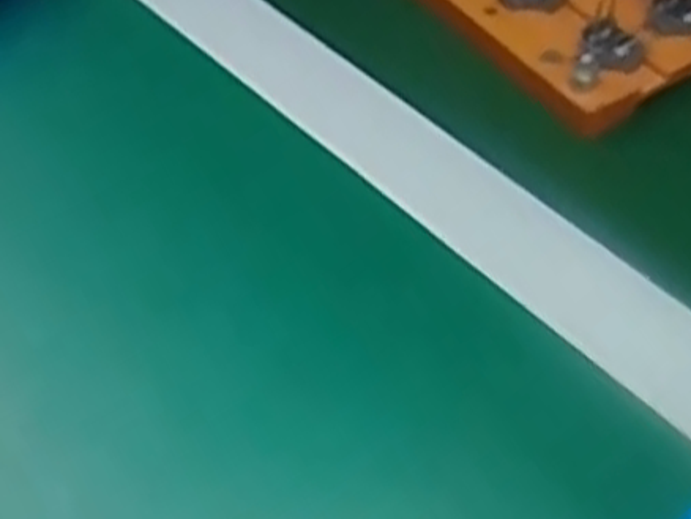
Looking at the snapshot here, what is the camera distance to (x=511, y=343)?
16.15 inches

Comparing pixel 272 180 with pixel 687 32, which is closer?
pixel 272 180

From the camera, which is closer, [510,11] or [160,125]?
[160,125]

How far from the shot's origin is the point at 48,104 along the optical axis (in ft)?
1.43

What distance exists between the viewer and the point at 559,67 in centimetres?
45.3

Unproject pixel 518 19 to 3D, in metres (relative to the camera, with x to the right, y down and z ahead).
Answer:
(0.075, -0.104, 0.480)

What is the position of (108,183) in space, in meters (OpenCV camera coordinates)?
(-0.084, -0.027, 0.409)

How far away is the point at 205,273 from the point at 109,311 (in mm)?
34

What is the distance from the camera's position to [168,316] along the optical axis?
1.281 ft

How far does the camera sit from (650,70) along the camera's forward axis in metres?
0.45

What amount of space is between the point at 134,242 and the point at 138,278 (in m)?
0.01

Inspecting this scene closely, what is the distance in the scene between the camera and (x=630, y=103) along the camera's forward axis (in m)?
0.44

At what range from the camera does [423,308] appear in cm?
40.7

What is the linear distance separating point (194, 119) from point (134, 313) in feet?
0.25

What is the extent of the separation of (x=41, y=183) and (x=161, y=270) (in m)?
0.06

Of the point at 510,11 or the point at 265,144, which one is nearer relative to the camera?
the point at 265,144

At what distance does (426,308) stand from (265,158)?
0.08 m

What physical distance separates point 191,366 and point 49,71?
0.14m

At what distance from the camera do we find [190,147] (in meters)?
0.41

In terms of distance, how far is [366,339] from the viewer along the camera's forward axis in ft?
1.32

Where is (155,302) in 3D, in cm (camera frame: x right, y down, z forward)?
(-6.4, 1.4, 39.1)
